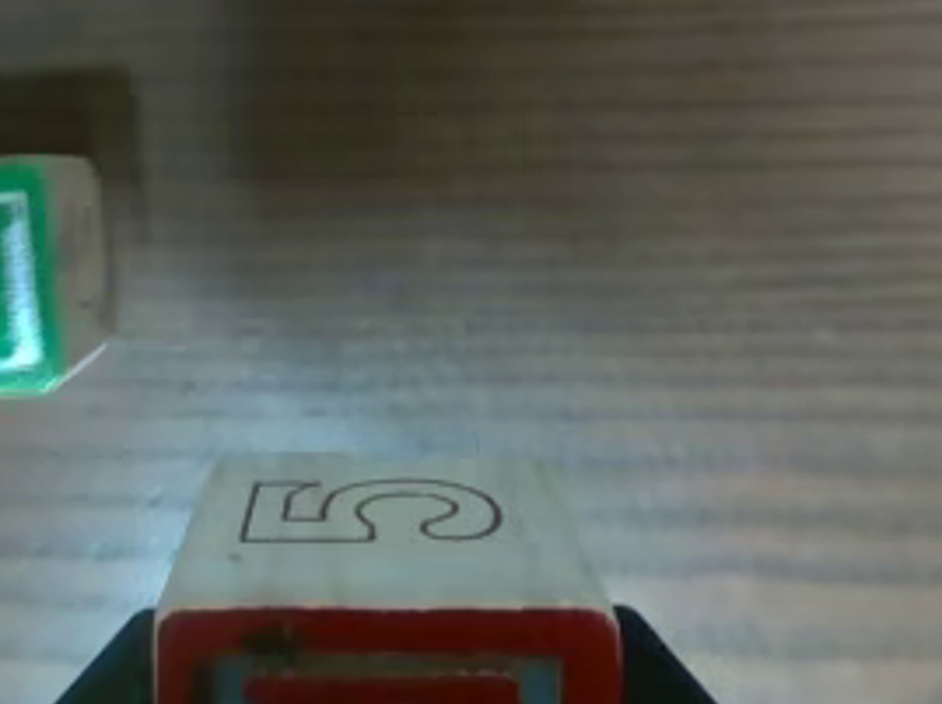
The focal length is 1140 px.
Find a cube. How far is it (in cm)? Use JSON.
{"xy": [390, 628], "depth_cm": 7.2}
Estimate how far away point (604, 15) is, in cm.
16.8
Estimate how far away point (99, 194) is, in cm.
16.9
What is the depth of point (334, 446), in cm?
17.4
